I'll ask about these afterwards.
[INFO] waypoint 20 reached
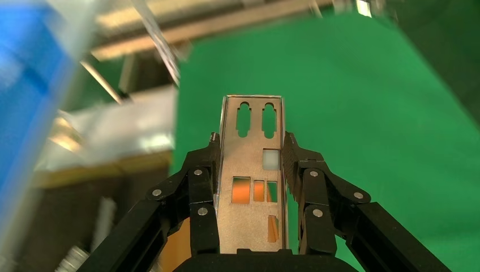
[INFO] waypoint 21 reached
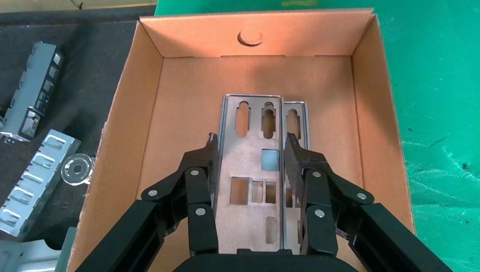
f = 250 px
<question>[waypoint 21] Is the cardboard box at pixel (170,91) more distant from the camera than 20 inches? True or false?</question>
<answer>False</answer>
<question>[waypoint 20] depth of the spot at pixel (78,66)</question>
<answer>The spot at pixel (78,66) lies at roughly 11.3 inches from the camera.</answer>
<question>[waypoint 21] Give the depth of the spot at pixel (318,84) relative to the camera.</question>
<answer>The spot at pixel (318,84) sits 9.3 inches from the camera.</answer>
